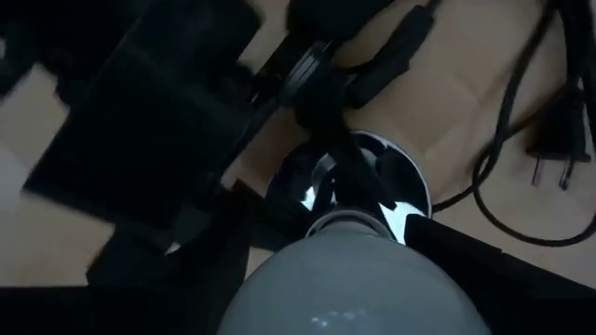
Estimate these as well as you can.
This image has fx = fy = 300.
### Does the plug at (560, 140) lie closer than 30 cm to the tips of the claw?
yes

